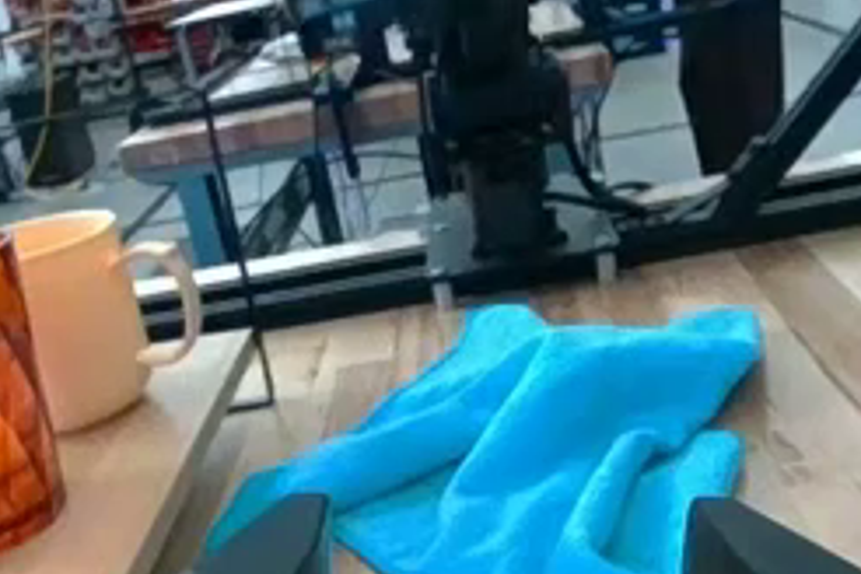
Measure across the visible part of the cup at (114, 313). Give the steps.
Physical size ≈ 9.5 cm
Endpoints: (95, 211), (132, 403)
Size in the image = sqrt((132 - 95)^2 + (403 - 211)^2) = 196 px
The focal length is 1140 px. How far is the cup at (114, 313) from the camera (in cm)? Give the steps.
Distance from the camera = focal length * physical size / size in the image = 1140 * 9.5 / 196 = 55.3 cm
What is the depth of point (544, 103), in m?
0.729
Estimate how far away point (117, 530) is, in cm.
44.4
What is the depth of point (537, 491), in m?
0.468
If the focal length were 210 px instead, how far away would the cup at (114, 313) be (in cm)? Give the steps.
Distance from the camera = focal length * physical size / size in the image = 210 * 9.5 / 196 = 10.2 cm
